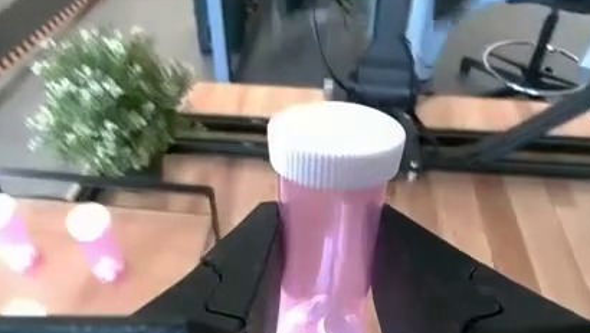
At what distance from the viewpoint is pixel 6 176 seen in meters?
0.410

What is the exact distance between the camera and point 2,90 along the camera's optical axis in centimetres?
220.5

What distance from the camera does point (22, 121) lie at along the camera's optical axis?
202.3 centimetres

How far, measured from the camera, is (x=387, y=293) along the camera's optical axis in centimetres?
9.0

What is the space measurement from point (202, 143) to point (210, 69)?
1653 millimetres

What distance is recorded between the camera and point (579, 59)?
2.254 meters

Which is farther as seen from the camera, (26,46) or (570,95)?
(26,46)

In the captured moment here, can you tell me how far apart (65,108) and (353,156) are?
46.7 centimetres

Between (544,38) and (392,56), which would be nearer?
(392,56)

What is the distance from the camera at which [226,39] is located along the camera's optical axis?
71.35 inches

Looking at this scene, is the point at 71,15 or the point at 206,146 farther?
the point at 71,15

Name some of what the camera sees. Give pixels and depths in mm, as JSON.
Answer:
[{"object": "white cap", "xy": [338, 147], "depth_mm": 87}, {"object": "pink medicine bottle", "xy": [327, 260], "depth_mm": 95}]

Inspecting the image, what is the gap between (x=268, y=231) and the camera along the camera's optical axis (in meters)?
0.088

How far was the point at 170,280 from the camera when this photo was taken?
1.154 ft

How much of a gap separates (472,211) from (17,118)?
2072 mm

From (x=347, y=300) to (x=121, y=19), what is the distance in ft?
9.483

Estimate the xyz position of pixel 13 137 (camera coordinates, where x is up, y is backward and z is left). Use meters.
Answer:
(0.123, -1.951, 1.196)

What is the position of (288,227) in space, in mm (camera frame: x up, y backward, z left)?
(-12, -95, 1)
